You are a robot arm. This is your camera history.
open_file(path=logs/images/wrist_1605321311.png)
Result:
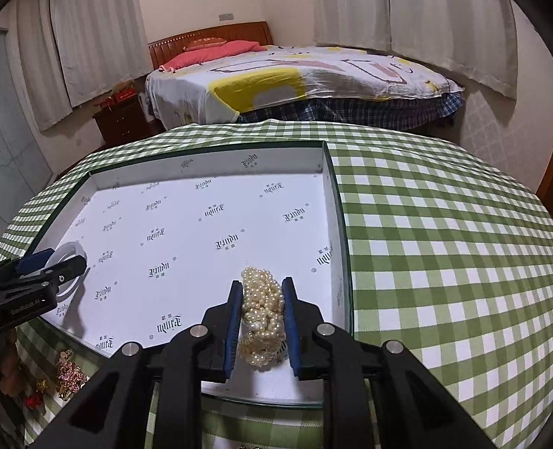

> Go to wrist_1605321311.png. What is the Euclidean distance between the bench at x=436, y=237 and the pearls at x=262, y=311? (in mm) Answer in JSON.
{"result_mm": 157}
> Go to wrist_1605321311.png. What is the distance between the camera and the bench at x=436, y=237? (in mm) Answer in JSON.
{"result_mm": 160}
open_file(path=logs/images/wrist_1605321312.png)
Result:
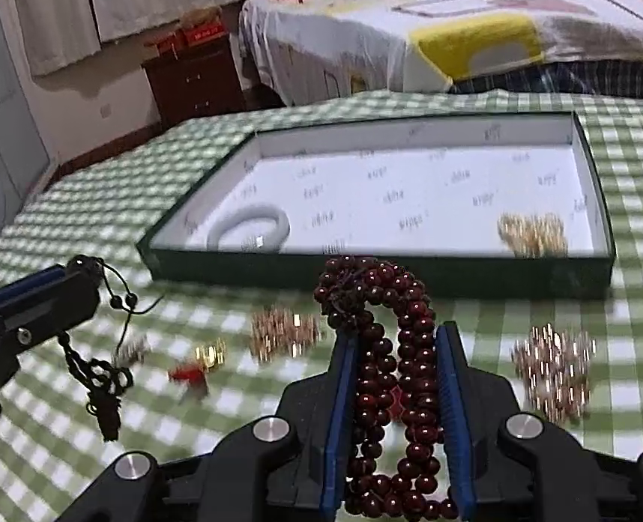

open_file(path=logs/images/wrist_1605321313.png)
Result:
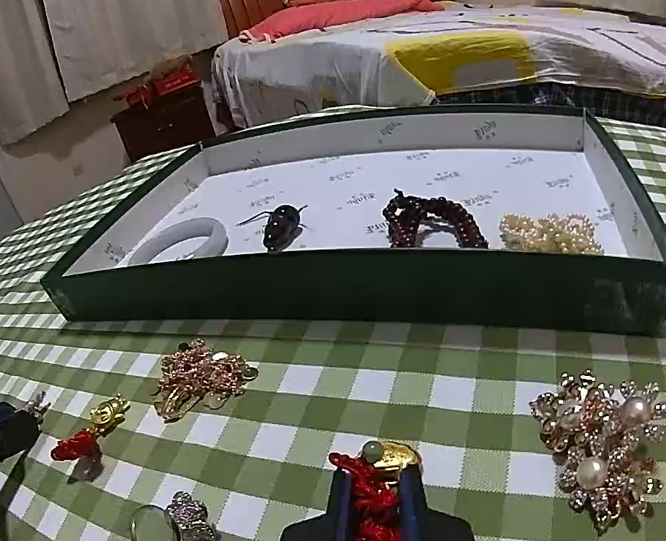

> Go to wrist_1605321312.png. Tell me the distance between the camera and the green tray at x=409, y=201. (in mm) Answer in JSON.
{"result_mm": 352}
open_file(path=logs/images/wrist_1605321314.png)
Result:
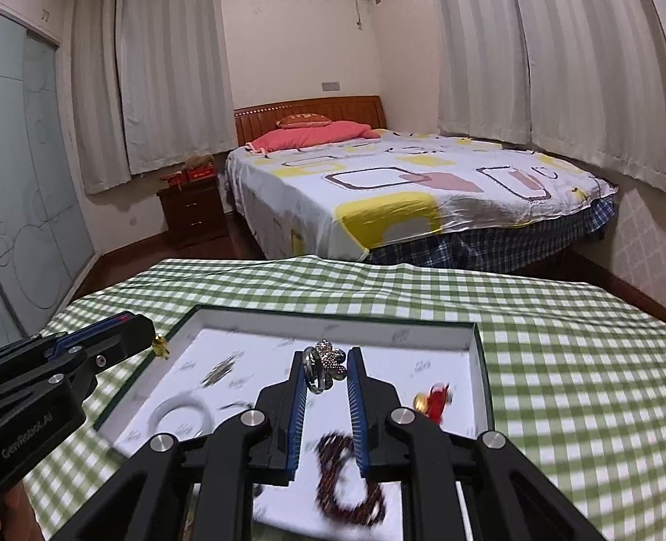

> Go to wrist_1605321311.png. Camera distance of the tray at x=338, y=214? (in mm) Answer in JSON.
{"result_mm": 145}
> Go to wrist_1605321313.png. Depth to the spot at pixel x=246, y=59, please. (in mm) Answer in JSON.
{"result_mm": 1439}
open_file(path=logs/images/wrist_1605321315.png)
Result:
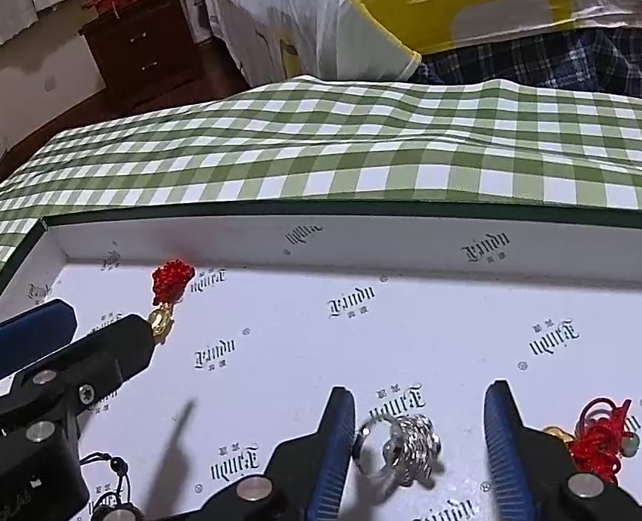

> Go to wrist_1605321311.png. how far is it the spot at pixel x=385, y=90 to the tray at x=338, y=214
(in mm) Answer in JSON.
{"result_mm": 698}
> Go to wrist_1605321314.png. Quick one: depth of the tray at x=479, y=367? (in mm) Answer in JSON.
{"result_mm": 231}
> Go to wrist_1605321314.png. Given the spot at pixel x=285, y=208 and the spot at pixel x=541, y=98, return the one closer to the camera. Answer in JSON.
{"result": "spot at pixel x=285, y=208"}
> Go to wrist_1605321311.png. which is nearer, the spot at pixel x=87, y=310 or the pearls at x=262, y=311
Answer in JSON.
{"result": "pearls at x=262, y=311"}
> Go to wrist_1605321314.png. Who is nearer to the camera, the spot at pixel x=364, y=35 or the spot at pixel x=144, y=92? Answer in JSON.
{"result": "spot at pixel x=144, y=92"}
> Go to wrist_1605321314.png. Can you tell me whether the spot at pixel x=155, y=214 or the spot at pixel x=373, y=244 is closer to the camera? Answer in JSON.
{"result": "spot at pixel x=373, y=244"}
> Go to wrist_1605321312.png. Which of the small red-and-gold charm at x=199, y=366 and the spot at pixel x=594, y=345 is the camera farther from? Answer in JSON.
{"result": "small red-and-gold charm at x=199, y=366"}
